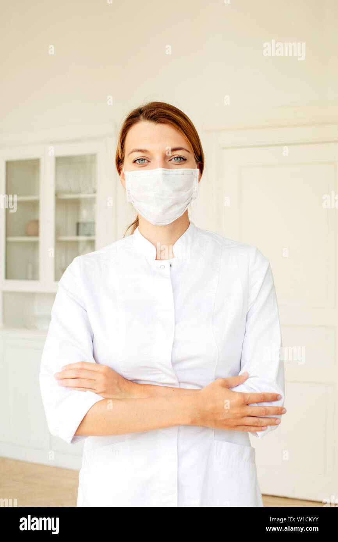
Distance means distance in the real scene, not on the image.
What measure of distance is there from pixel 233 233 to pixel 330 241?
596 millimetres

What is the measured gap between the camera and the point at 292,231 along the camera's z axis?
2.83 metres

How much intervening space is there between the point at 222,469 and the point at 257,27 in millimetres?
2720

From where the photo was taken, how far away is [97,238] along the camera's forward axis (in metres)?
3.17

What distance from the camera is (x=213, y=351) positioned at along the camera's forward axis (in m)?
1.06

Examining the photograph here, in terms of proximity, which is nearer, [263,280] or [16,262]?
[263,280]

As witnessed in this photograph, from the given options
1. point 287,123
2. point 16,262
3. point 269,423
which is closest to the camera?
point 269,423

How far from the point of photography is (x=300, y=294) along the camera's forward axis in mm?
2826

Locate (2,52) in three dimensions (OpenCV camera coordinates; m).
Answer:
(-1.30, -1.70, 3.52)

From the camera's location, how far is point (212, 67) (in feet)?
9.62

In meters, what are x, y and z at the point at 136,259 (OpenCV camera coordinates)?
(-0.08, -0.03, 1.18)

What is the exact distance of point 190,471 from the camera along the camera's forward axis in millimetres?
1028

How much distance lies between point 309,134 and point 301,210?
18.1 inches

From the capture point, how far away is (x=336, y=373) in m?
2.75

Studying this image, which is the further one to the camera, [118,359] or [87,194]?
[87,194]

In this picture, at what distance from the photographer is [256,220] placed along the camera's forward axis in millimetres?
2895

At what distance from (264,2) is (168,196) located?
2328 mm

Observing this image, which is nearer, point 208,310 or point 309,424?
point 208,310

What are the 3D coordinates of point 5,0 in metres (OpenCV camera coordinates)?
(-1.27, -2.10, 3.50)

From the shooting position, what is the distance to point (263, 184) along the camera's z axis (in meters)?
2.88

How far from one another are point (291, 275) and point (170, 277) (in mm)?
1867

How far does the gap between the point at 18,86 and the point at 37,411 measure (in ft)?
8.04

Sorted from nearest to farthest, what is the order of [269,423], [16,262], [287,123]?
[269,423], [287,123], [16,262]
